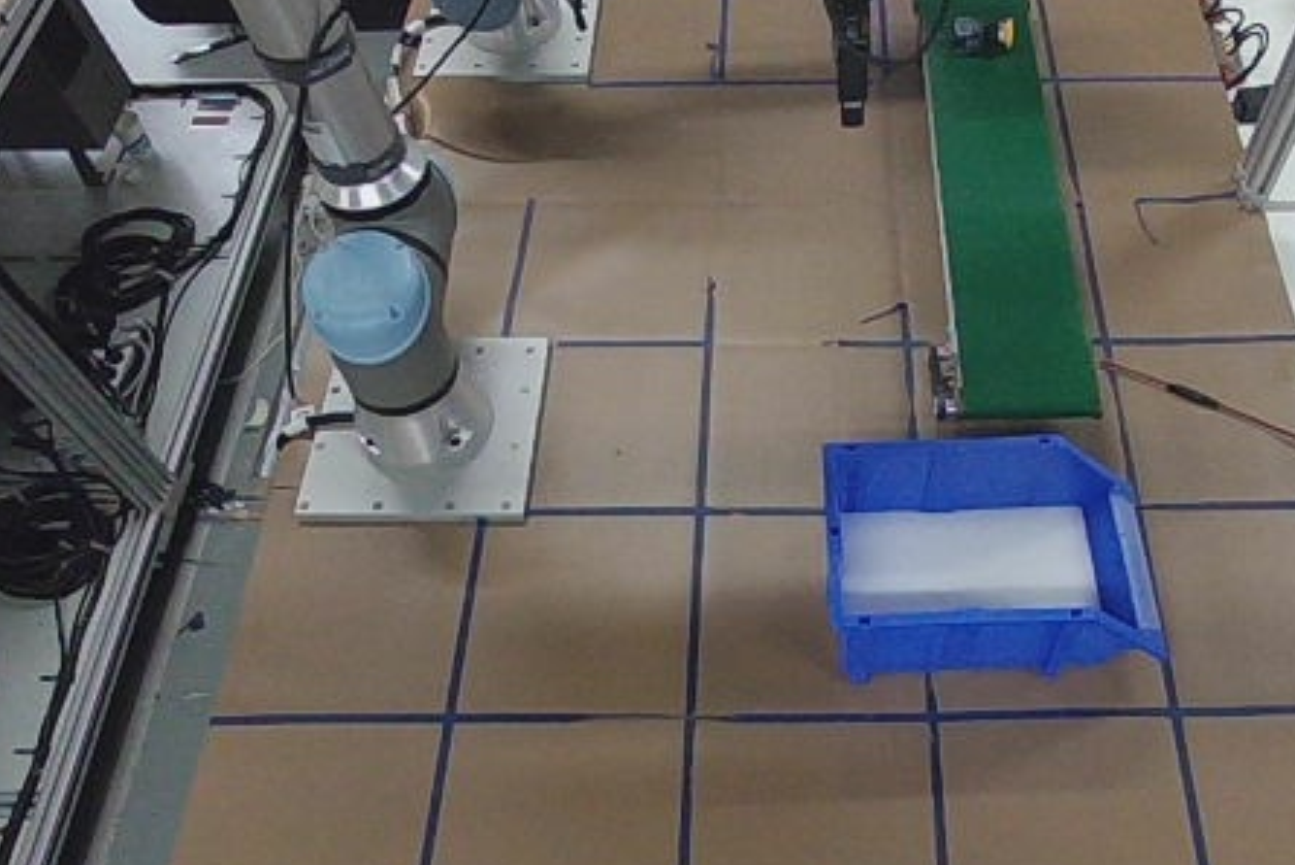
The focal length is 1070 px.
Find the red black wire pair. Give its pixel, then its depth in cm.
(1185, 394), 125.6 cm
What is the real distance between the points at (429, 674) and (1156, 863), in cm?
72.9
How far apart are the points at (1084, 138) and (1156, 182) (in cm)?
11.9
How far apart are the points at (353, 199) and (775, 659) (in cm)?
61.8
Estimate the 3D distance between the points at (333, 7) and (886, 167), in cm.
73.8
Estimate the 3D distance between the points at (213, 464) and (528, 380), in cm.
127.7
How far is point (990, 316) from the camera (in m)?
1.226
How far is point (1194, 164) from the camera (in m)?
1.444
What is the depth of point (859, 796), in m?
1.024
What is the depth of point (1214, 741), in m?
1.044
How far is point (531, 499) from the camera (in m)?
1.186
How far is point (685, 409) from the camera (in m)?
1.252
